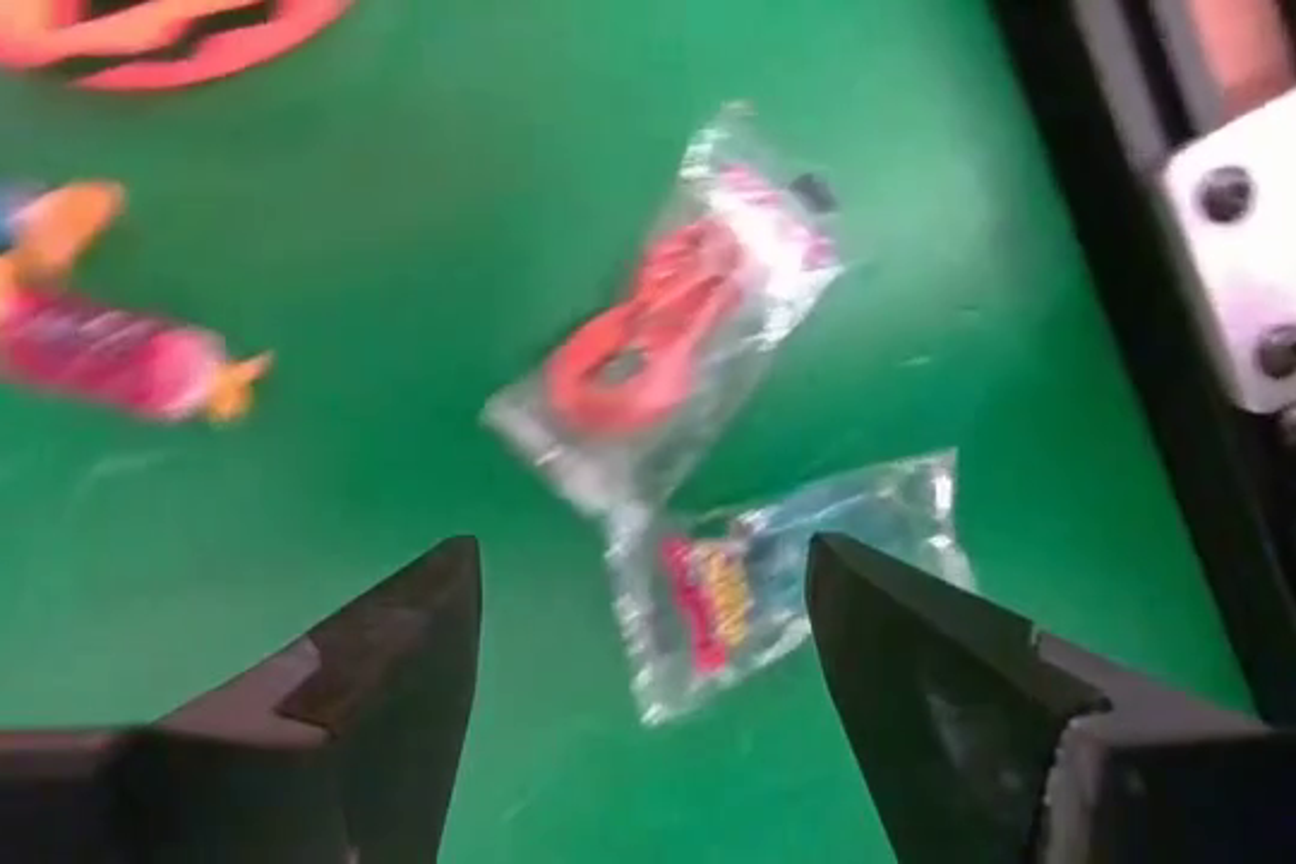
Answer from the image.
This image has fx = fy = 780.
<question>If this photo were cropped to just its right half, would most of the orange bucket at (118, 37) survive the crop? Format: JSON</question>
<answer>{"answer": "no"}</answer>
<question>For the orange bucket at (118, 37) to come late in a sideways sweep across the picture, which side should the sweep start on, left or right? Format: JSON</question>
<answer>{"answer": "right"}</answer>
